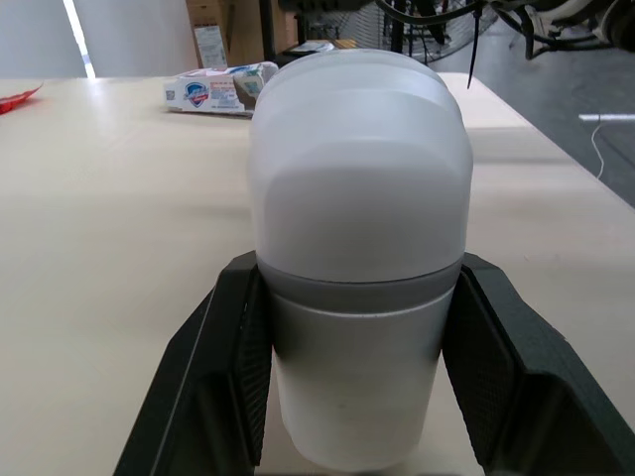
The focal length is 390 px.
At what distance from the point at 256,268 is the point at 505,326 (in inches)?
1.83

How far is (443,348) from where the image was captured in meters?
0.088

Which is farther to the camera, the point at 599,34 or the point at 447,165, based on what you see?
the point at 599,34

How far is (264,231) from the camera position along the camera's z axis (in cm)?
7.1

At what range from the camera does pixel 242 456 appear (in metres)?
0.069

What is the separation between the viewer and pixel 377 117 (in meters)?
0.065

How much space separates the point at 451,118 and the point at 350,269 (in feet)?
0.110

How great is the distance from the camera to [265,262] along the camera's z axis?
74mm

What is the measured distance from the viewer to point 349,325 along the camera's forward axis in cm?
7.1

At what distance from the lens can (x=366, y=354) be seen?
0.075 m

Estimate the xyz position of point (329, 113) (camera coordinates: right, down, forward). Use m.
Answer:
(0.002, -0.021, 0.066)

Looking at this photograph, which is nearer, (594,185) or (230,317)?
(230,317)

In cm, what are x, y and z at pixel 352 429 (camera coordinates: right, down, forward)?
(0.8, 4.4, 8.8)

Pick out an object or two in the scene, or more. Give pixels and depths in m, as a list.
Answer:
- soap case (358, 248): 0.065 m

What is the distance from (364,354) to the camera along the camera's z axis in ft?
0.245
